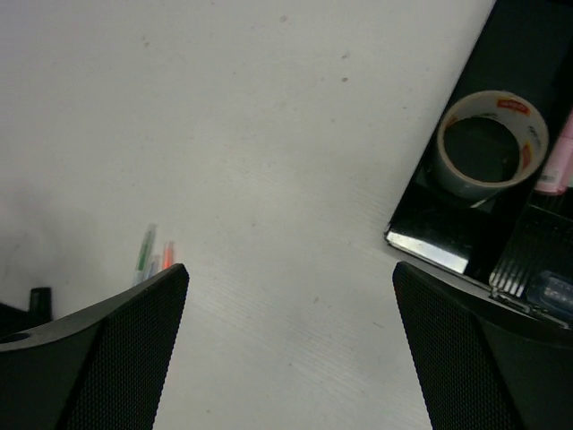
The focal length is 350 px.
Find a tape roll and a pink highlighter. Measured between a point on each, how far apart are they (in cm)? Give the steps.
Tape roll: at (512, 111), depth ≈ 30.2 cm
Pink highlighter: at (558, 170), depth ≈ 28.7 cm
Offset across the image ≈ 6.0 cm
Depth offset = 30.2 − 28.7 = 1.5 cm
Total distance = √(offset across the image² + depth offset²) = √(6.0² + 1.5²) = 6.2 cm
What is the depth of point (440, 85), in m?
0.347
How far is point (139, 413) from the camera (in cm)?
10.2
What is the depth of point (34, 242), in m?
0.442
